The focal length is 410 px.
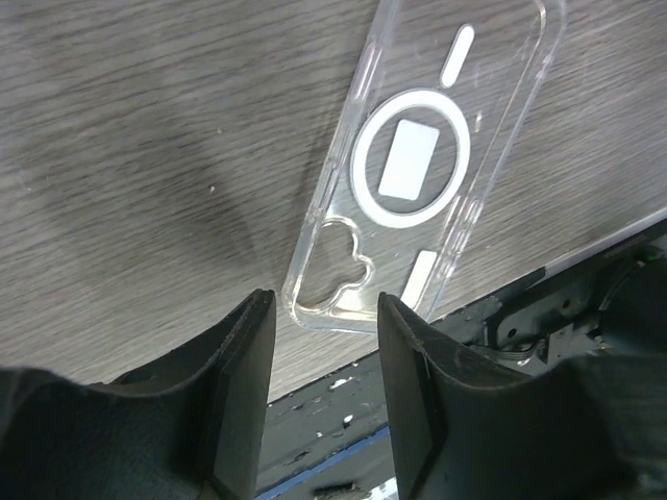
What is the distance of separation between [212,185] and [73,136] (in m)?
0.042

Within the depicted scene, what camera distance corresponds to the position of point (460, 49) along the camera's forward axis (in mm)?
152

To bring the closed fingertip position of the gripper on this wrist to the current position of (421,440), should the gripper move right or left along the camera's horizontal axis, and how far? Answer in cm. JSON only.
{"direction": "right", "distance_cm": 2.0}

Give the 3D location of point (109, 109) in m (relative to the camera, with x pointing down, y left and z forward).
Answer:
(-0.042, 0.066, 0.118)

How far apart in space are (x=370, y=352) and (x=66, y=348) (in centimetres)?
13.0

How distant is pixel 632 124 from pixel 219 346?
229 millimetres

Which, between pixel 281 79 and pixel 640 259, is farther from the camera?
pixel 640 259

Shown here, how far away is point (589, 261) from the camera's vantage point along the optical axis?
0.241 metres

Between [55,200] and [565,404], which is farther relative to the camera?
[55,200]

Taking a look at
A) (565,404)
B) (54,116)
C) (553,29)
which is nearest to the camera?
(565,404)

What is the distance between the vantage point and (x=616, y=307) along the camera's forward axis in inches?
9.32

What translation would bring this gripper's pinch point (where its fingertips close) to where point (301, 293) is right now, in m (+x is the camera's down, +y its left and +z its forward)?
(-0.001, 0.011, 0.024)

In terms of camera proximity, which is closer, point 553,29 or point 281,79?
point 281,79

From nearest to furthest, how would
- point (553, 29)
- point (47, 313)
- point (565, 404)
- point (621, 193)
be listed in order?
point (565, 404)
point (47, 313)
point (553, 29)
point (621, 193)

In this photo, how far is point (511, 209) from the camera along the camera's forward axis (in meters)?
0.200

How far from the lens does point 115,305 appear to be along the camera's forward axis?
0.144 metres

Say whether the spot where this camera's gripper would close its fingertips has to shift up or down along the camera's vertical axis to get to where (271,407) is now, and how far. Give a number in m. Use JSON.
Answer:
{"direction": "down", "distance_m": 0.056}

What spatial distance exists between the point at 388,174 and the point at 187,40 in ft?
0.278

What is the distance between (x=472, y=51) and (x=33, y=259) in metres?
0.170

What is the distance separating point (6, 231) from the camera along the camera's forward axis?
4.79 inches

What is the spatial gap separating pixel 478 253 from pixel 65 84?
0.591 ft

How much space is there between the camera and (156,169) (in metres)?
0.130

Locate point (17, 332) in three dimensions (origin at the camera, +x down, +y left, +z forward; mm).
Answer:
(27, 106, 135)

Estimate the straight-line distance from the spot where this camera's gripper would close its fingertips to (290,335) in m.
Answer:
0.040

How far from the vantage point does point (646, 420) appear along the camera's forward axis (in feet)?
0.104

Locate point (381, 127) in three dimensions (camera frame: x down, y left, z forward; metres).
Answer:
(-0.047, -0.018, 0.154)

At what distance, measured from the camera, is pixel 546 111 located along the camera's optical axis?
0.182 meters
